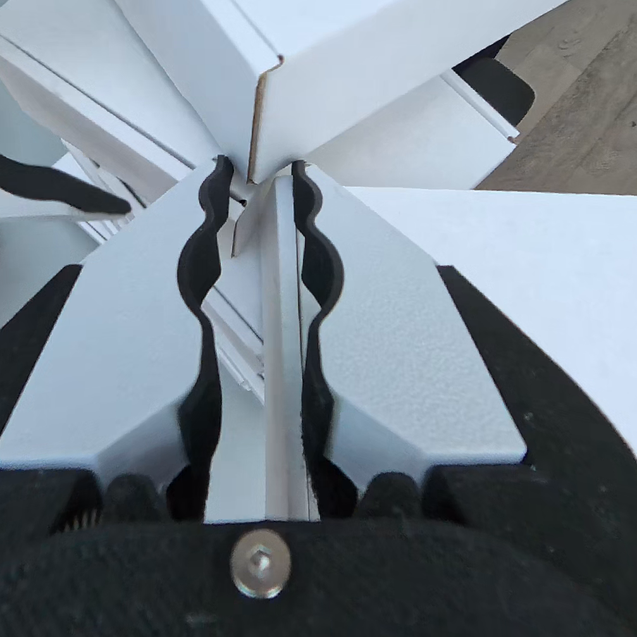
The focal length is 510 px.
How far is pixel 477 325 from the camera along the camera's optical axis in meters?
0.087

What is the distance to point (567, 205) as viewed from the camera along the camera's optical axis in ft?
0.539

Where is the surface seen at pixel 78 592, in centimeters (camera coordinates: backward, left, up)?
(-5.3, 2.3, -2.5)

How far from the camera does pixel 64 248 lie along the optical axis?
0.482 m

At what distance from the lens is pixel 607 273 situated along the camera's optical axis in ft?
0.539

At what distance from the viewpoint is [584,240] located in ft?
0.538

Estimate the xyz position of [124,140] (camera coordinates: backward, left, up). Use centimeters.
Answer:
(-14.0, 5.9, 5.4)

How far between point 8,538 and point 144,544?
0.054 feet

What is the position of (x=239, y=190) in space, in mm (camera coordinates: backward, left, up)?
(-145, 24, 40)

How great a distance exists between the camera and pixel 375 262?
0.097 meters

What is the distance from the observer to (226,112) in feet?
0.381

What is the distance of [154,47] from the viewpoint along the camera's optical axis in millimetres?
132

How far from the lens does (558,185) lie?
1493 mm
